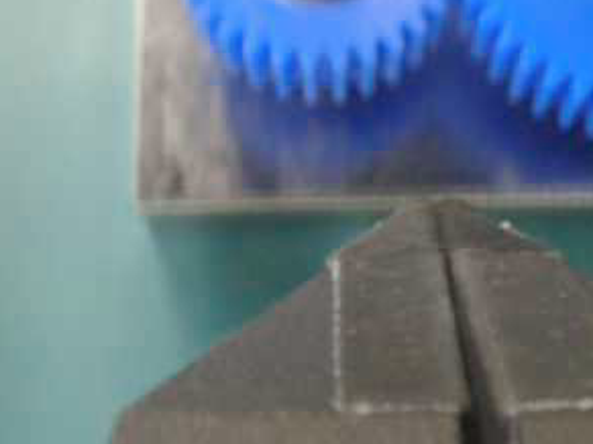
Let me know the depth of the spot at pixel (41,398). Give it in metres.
0.324 m.
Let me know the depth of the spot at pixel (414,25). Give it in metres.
0.278 m.
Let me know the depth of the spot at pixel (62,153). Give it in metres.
0.342 m.
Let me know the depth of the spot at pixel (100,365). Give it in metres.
0.326 m.
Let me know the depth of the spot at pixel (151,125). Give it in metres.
0.317 m.
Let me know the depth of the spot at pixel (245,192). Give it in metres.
0.312 m.
